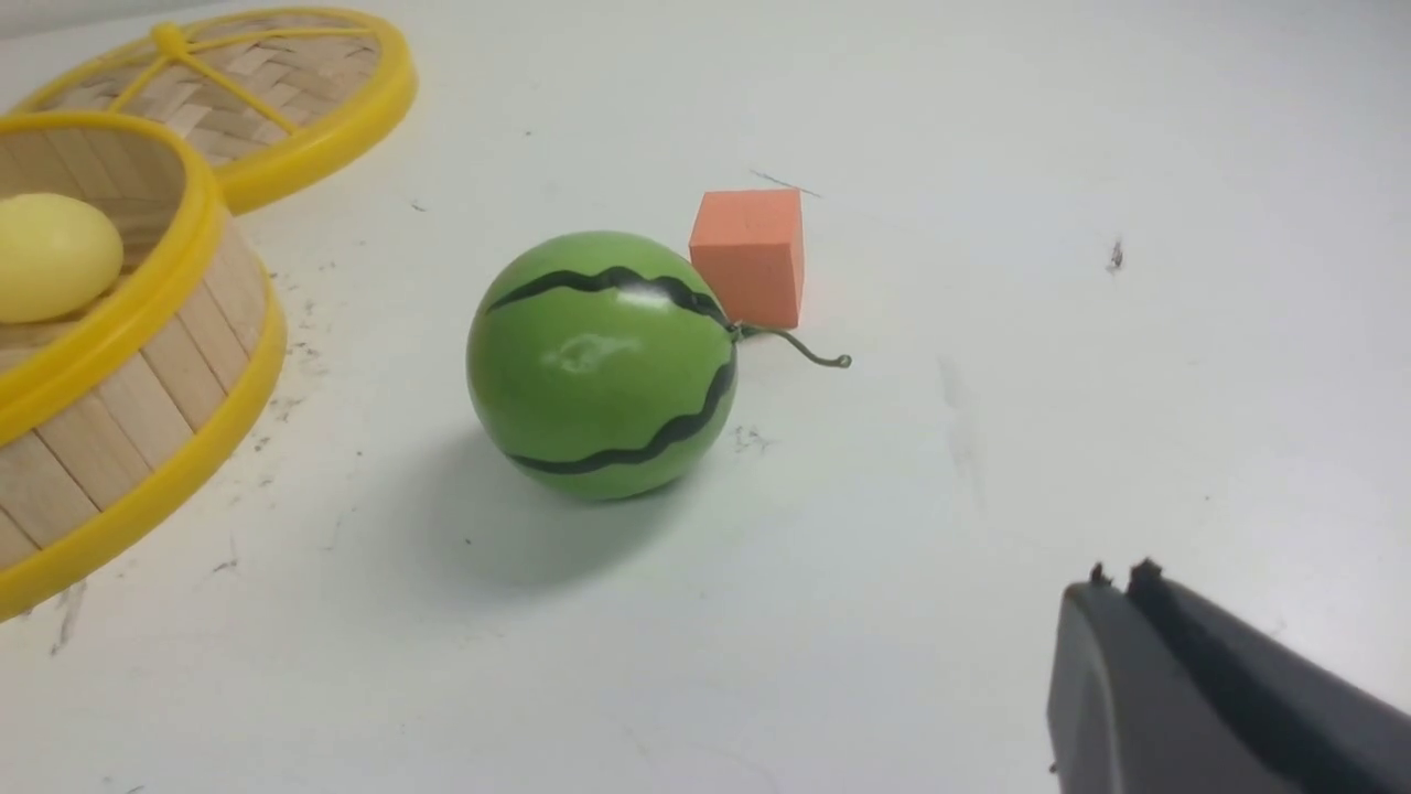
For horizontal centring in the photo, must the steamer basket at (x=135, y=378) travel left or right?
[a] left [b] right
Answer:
b
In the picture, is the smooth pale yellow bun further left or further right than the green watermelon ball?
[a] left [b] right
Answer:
a
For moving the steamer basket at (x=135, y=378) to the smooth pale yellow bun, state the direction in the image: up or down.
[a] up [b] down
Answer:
a
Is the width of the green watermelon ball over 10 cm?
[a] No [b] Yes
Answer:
a
